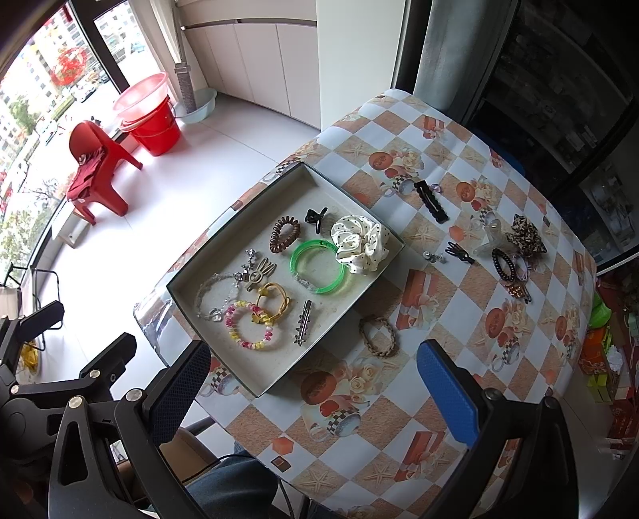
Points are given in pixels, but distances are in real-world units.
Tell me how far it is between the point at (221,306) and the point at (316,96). 0.982 meters
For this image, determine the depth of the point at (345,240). That's 0.336 meters.
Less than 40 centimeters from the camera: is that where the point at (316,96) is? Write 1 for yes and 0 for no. 0
